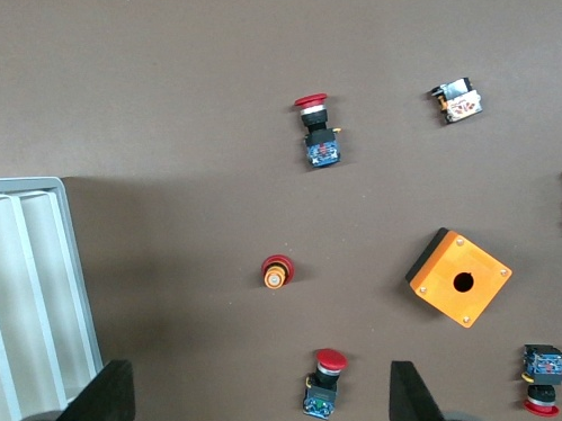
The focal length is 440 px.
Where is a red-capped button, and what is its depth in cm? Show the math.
Location: (331, 359)
Opposite edges: (318, 360), (346, 360)
Size in pixels = 346 - 318 = 28 px
True size ≈ 3.5 cm
Distance from the camera = focal length * true size / size in pixels = 440 * 3.5 / 28 = 55.0 cm
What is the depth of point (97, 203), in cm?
53.0
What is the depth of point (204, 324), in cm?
54.5
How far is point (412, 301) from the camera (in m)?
0.528
